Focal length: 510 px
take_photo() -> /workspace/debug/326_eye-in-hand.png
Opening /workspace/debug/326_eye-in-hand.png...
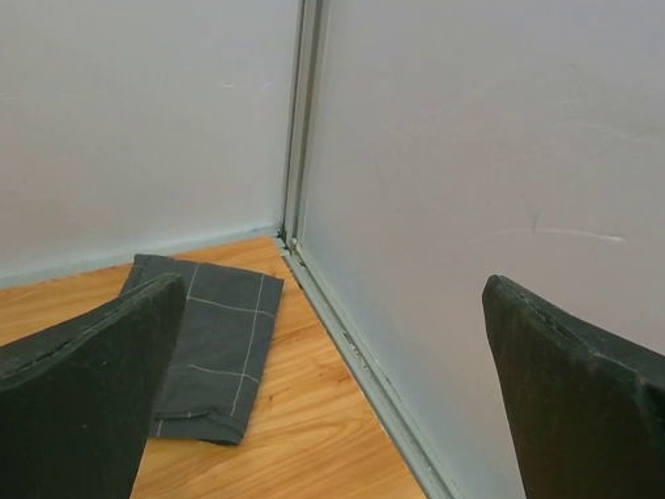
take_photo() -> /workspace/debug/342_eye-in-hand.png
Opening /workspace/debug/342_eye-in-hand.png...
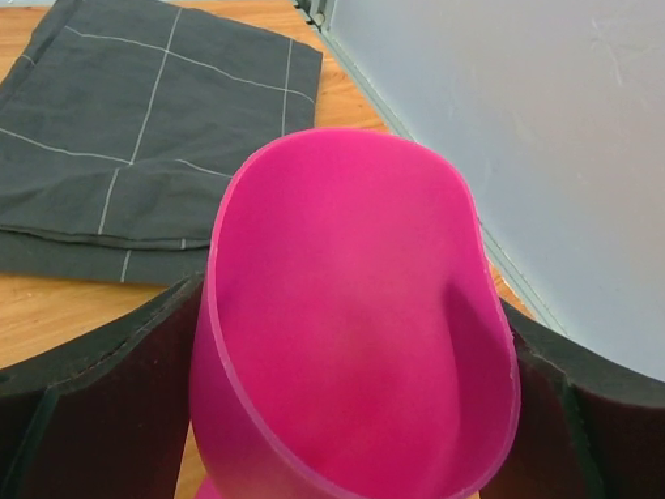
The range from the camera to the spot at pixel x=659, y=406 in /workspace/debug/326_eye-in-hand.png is 6.6 cm.
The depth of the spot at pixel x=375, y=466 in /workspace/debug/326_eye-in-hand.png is 53.6 cm.
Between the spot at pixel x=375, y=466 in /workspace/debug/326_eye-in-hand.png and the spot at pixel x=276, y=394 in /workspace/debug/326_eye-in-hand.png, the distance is 13.4 cm.
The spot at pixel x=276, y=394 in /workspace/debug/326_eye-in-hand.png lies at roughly 58.7 cm from the camera.
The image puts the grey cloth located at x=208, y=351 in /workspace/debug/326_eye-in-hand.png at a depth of 59.0 cm.
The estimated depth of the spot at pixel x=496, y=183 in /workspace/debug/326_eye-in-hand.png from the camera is 42.1 cm.
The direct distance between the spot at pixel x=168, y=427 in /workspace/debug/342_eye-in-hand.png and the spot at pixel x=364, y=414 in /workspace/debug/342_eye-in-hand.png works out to 6.0 cm.
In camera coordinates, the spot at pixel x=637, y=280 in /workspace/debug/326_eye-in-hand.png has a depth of 32.3 cm.
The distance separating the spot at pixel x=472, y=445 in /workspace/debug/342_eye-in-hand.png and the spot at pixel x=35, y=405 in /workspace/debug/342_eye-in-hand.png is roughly 8.0 cm.
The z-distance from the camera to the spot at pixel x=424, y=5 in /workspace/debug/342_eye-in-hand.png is 41.9 cm.
